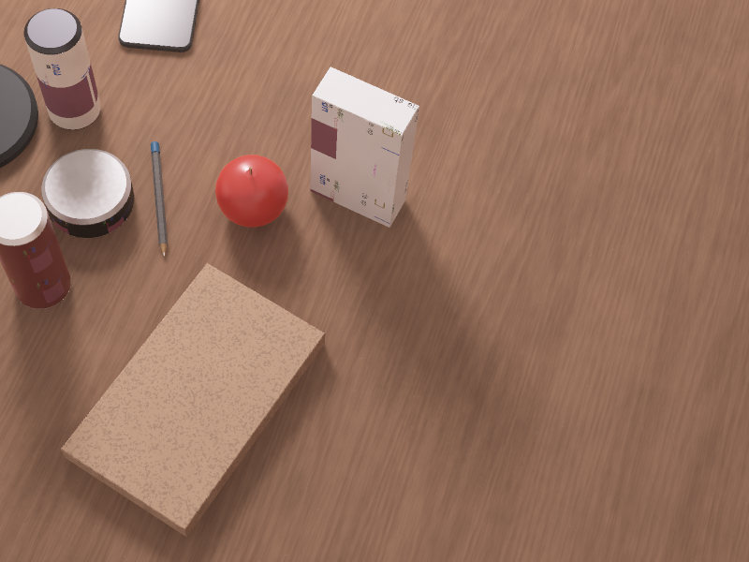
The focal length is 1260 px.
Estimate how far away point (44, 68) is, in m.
1.18
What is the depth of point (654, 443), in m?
1.16
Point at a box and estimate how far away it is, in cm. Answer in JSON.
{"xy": [194, 398], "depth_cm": 112.7}
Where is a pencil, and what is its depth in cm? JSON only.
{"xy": [159, 197], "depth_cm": 123.6}
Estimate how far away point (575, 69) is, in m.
1.34
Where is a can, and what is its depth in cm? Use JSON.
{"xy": [88, 193], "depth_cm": 120.3}
